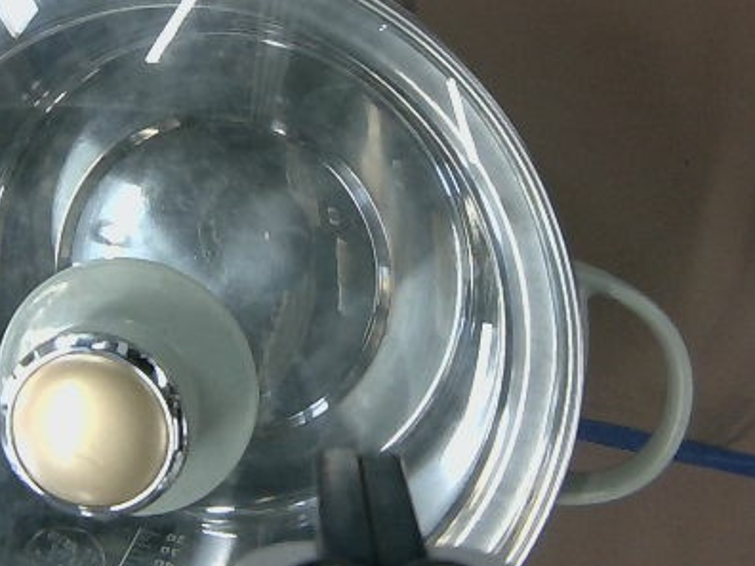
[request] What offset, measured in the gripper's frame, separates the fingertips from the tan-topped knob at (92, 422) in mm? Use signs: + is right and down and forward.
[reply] (-57, +0, +42)
